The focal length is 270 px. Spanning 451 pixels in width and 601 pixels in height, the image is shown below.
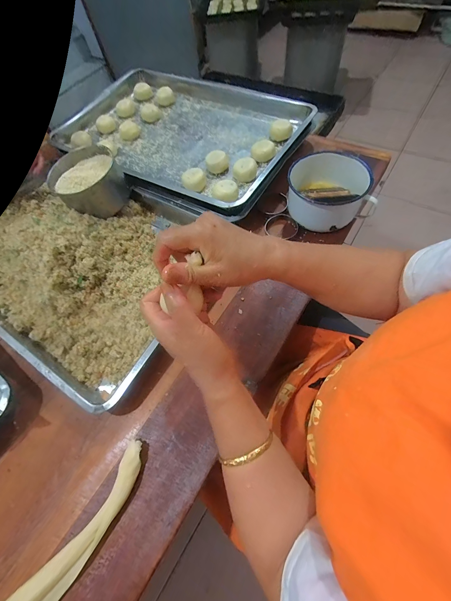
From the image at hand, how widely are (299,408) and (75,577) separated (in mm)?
351

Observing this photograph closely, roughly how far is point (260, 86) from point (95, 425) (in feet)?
4.22

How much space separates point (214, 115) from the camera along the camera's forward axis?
2.462 feet

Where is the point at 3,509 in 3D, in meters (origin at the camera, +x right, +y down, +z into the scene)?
(-0.312, 0.294, 0.375)

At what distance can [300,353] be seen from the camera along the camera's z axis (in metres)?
0.54

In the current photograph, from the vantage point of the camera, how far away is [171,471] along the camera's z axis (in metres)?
0.38

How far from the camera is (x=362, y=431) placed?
0.602 feet

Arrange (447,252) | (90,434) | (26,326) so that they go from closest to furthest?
(447,252) < (90,434) < (26,326)

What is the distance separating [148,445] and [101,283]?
305mm

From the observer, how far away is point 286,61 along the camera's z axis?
2.16 meters

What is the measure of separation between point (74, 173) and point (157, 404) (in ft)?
1.63

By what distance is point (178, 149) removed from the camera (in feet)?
2.27

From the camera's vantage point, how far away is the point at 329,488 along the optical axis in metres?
0.19

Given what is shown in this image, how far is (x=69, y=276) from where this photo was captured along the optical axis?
0.49 meters

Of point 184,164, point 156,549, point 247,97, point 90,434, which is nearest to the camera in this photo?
point 156,549

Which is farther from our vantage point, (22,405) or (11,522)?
(22,405)

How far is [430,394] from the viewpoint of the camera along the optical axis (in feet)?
0.51

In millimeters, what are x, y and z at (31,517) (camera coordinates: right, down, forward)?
(-268, 301, 369)

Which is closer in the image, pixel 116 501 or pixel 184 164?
pixel 116 501

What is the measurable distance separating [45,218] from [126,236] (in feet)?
0.54

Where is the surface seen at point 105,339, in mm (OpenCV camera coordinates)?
(-208, 67, 464)

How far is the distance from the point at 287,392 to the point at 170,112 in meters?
0.83

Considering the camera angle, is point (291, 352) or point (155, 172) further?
point (155, 172)
